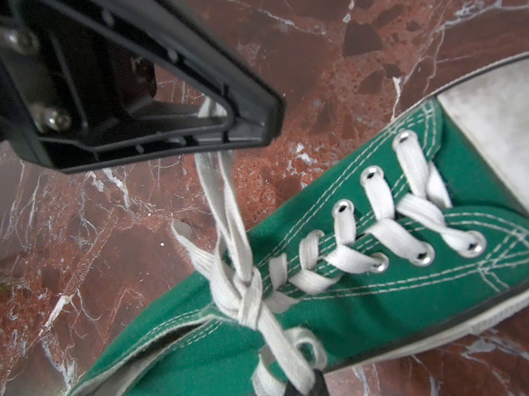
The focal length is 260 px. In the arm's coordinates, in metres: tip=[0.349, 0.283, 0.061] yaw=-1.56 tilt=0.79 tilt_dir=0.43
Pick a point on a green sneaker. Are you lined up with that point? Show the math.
Green sneaker: pixel (466, 210)
Spot straight below the gripper: (337, 354)
Offset right in the picture ~ 0.062 m
Offset up in the picture ~ 0.055 m
Picture right, in the arm's axes = (cos(yaw), sin(yaw)) = (cos(-1.56), sin(-1.56)) = (0.011, -1.000)
Picture up, in the arm's axes = (-sin(yaw), cos(yaw)) = (1.000, 0.011)
Move = offset right * picture right + offset up * picture up = 0.062 * (0.011, -1.000) + 0.055 * (1.000, 0.011) = (0.056, -0.061) m
New position = tip + move = (0.349, 0.283) + (0.056, -0.061) = (0.405, 0.222) m
Distance to move = sqrt(0.056**2 + (-0.061)**2) = 0.083 m
Lined up (within 0.02 m)? 0.083 >= 0.02, so no
